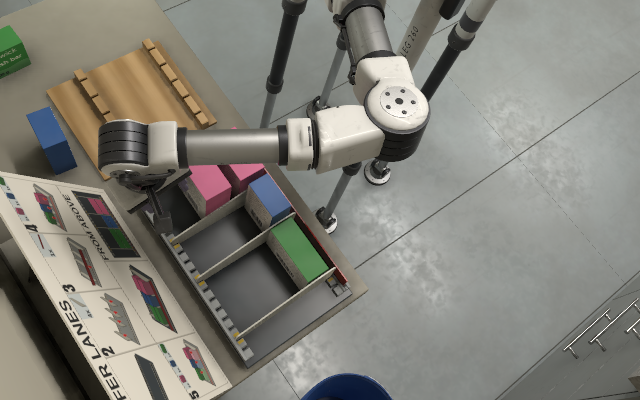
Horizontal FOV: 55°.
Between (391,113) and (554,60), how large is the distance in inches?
79.62

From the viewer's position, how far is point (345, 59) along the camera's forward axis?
2.369 m

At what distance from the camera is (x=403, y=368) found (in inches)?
76.71

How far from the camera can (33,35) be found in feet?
3.954

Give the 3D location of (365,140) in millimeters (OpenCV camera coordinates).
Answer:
(60, -78, 805)

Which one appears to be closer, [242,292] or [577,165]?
[242,292]

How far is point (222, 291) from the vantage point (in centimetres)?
106.8

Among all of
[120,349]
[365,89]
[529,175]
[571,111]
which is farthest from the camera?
[571,111]

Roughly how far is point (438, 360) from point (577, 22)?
5.388 feet

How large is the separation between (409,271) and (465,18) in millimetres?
942

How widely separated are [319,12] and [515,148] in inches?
36.77

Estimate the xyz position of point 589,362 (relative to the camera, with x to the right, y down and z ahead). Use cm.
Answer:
(67.9, 41.0, 154.5)

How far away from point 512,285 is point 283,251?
51.87 inches

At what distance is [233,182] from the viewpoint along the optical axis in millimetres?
1068

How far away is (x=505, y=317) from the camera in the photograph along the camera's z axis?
6.822 feet

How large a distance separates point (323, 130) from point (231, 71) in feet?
5.063

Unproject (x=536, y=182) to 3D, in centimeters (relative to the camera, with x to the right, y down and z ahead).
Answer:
(81.7, -6.6, 231.3)

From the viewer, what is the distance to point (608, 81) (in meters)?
2.574

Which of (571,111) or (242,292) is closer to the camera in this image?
(242,292)

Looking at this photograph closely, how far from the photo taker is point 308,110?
2225 mm

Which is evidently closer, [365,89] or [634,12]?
[365,89]

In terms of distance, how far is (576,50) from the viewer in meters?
2.608

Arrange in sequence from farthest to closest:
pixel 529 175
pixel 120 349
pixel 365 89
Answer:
pixel 529 175 > pixel 365 89 > pixel 120 349
